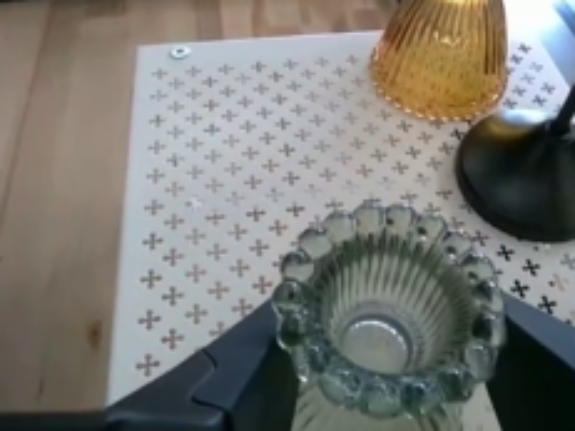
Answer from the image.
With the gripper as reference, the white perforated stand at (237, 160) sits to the left.
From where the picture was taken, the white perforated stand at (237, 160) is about 20.9 centimetres away.
